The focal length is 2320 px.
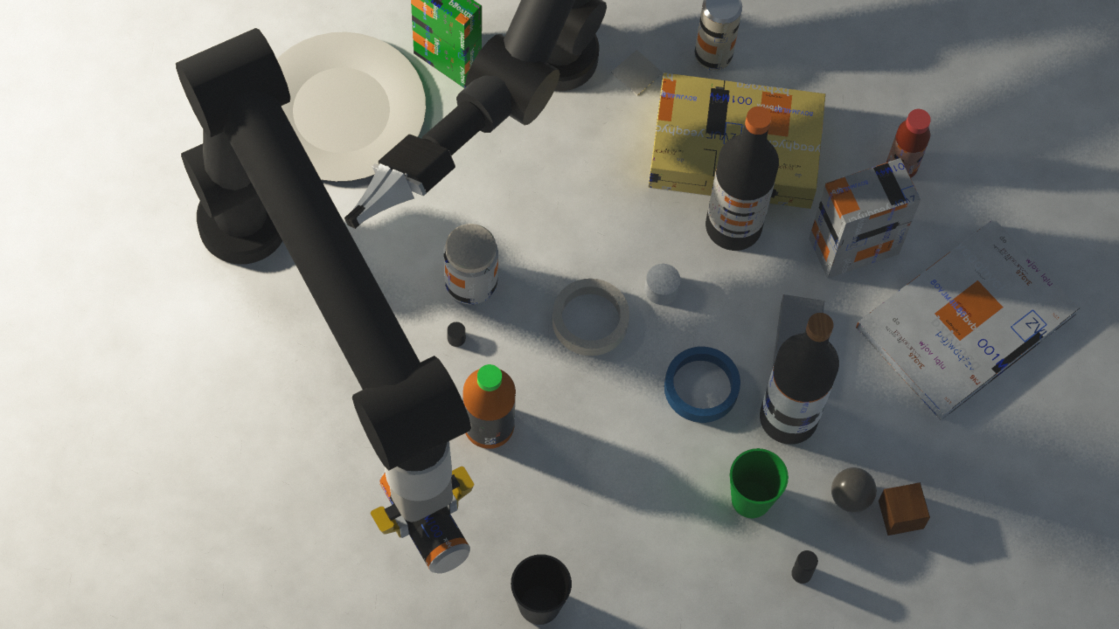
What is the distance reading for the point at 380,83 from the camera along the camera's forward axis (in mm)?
3139

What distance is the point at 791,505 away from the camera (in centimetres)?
292.2

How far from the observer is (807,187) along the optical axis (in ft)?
9.962

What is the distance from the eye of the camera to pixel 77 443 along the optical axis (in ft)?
9.597

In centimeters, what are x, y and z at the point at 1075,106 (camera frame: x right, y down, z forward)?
(70.5, -28.5, 316.4)

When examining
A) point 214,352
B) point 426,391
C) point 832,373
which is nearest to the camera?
point 426,391

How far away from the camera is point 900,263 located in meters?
3.061

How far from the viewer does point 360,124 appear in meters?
3.114

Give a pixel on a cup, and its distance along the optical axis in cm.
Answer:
(540, 587), 286.5 cm

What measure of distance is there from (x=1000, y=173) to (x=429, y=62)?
0.787 m

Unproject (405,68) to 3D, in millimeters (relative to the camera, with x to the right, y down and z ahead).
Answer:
(-209, -333, 3138)

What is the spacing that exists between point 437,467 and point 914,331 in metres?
0.783

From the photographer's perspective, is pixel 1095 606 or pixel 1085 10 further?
pixel 1085 10

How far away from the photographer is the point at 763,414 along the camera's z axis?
2.936 m

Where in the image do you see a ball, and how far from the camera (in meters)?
(853, 489), 2.875 meters

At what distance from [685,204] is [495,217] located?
0.836ft

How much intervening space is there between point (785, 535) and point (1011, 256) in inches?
19.37

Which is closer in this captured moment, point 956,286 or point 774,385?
point 774,385

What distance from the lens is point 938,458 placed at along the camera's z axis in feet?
9.691
